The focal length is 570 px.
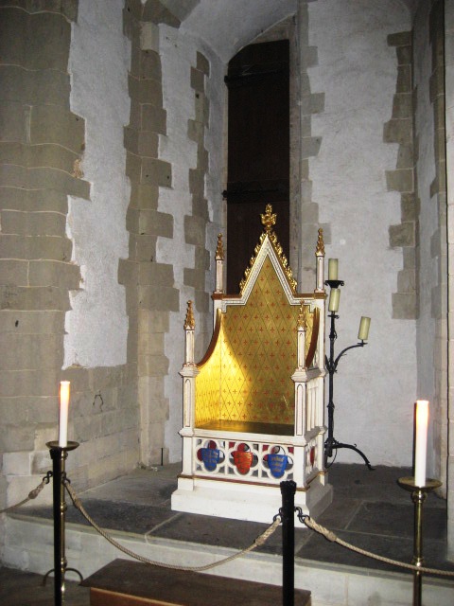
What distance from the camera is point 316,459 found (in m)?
3.81

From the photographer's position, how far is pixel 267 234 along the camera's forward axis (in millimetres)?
4164

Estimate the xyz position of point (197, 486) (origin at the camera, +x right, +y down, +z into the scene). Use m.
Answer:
(-0.19, 1.15, 3.61)

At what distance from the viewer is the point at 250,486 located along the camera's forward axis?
3.48 m

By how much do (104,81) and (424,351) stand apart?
3224 millimetres

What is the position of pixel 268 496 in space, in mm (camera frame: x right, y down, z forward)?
(247, 1159, 3438)

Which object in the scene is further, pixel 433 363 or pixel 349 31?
pixel 349 31

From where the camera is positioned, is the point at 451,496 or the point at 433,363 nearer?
the point at 451,496

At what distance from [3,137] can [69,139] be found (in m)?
0.42

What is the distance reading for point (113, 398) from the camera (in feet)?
14.2

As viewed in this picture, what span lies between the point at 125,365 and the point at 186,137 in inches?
83.8

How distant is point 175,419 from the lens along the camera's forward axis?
16.0 ft

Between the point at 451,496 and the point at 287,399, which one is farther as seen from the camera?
the point at 287,399

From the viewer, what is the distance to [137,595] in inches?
106

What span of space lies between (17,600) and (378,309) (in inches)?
136

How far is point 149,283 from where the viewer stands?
470cm

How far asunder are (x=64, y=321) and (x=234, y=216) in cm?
257

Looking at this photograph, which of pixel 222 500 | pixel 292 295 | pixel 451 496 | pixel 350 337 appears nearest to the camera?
pixel 451 496

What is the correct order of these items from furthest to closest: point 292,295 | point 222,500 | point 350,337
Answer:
point 350,337 → point 292,295 → point 222,500

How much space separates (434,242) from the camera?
413 centimetres

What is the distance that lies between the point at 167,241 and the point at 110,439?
1688mm

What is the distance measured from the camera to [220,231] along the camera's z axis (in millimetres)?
5820

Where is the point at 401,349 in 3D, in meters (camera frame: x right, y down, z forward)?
(1.49, 0.40, 4.89)
